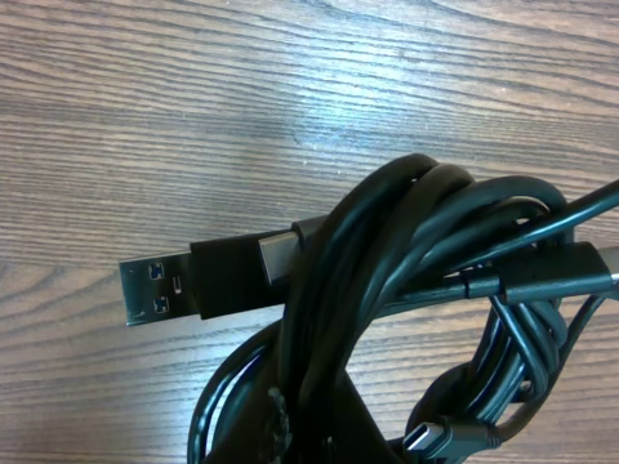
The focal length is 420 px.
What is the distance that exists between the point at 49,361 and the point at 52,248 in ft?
0.23

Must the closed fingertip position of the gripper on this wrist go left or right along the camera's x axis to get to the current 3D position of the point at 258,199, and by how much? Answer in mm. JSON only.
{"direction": "left", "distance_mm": 29}

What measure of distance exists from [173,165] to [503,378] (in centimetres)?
19.1

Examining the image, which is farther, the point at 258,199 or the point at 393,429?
the point at 393,429

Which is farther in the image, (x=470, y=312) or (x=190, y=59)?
(x=470, y=312)

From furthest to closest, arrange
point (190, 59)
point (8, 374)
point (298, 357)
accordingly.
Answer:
point (8, 374), point (190, 59), point (298, 357)

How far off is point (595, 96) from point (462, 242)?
0.22m

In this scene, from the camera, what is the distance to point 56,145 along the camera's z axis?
22.6 centimetres

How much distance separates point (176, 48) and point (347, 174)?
11.4 cm

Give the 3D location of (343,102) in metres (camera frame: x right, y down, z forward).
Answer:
(0.019, -0.072, 0.233)

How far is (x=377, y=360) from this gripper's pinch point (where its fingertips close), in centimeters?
18.3

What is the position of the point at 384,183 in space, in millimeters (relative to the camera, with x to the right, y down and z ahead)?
(16, -10, 87)

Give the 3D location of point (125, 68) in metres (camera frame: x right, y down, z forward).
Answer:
(-0.097, -0.086, 0.221)

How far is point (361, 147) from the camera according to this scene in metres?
0.24

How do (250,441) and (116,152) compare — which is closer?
(250,441)

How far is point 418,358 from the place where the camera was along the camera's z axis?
10.57 inches

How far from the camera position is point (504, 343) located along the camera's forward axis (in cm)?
11.6

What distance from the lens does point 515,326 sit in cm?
10.9

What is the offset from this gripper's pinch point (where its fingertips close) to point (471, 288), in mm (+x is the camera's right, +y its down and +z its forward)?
(38, -21, 1)

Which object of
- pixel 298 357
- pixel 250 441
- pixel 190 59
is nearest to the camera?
pixel 250 441

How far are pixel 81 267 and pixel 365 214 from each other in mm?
212

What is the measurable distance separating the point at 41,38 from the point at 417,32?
19.8 cm

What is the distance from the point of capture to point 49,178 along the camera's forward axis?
0.752 feet

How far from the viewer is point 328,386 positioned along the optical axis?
7.6 cm

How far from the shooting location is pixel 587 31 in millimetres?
234

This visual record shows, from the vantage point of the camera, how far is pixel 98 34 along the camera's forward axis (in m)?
0.22

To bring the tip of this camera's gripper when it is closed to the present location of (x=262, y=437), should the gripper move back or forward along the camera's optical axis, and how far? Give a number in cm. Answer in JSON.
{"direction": "back", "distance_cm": 3.4}
